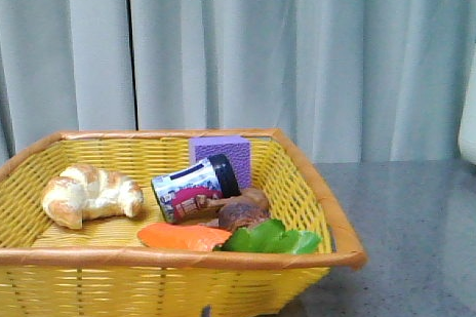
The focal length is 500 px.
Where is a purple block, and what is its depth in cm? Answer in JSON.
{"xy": [239, 157], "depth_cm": 52.6}
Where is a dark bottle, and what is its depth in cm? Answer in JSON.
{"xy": [197, 186], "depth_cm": 47.5}
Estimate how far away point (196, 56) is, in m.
0.709
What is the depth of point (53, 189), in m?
0.481
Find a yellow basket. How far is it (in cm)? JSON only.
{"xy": [108, 285], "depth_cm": 27.5}
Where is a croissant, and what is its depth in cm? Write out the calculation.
Pixel: (91, 192)
Opposite edges: (41, 204), (137, 185)
Size in pixels = √((137 − 41)² + (204 − 185)²) = 98 px
Actual size ≈ 9.6 cm
Depth = focal length × actual size ÷ size in pixels = 500 × 9.6 ÷ 98 = 49.0 cm
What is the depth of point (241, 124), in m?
0.739
